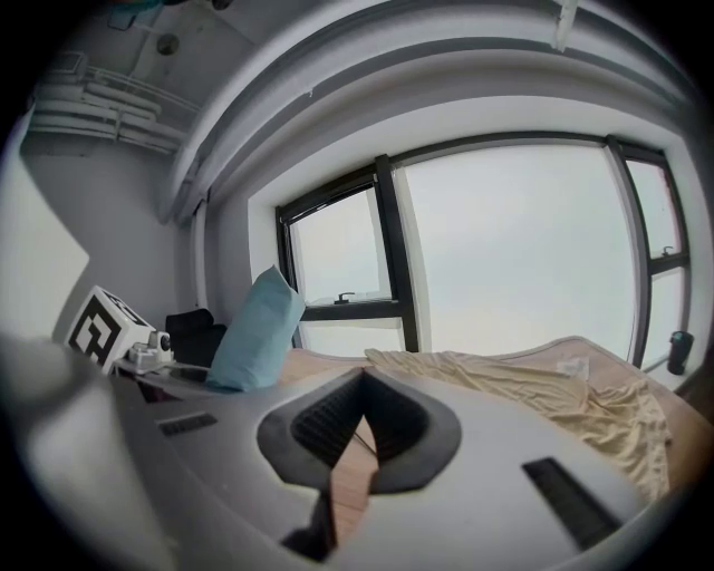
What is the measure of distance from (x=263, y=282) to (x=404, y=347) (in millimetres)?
901

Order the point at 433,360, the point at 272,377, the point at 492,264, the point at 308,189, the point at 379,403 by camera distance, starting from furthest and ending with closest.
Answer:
the point at 308,189 → the point at 492,264 → the point at 433,360 → the point at 272,377 → the point at 379,403

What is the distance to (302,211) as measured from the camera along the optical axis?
1178 mm

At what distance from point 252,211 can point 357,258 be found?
2.839 feet

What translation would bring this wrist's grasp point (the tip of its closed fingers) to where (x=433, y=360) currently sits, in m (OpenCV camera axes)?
(0.270, 0.229, 0.441)

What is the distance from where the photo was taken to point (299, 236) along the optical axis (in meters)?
1.294

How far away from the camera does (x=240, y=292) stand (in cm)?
111.3

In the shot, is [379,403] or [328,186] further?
[328,186]

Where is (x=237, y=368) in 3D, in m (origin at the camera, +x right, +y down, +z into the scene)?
(-0.108, 0.075, 0.119)

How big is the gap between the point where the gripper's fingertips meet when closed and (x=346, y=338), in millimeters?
1097

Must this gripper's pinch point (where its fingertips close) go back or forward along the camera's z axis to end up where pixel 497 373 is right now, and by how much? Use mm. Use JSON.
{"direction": "forward", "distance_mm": 268}

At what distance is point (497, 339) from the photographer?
2.489 ft

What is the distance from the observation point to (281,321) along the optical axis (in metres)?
0.153

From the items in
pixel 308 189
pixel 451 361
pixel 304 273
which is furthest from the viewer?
pixel 304 273

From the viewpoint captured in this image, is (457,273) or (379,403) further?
(457,273)

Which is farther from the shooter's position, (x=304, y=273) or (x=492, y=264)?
(x=304, y=273)

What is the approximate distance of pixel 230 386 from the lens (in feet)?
0.359

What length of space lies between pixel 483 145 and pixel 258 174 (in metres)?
1.481

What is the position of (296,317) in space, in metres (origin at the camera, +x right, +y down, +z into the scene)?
(-0.068, 0.037, 0.171)

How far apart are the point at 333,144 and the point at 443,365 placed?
1100 millimetres

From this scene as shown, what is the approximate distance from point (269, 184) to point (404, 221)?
90.1 cm

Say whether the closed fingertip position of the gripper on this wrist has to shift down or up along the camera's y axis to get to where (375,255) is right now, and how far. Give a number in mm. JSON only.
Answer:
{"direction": "up", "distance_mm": 220}

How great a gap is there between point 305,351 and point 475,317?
94.9cm

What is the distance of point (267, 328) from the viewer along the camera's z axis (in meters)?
0.145

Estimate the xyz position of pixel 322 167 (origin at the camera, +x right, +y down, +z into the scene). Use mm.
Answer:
(-231, -709, 911)

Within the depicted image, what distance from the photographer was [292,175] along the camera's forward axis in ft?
3.021

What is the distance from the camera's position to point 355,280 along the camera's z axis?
1.119 meters
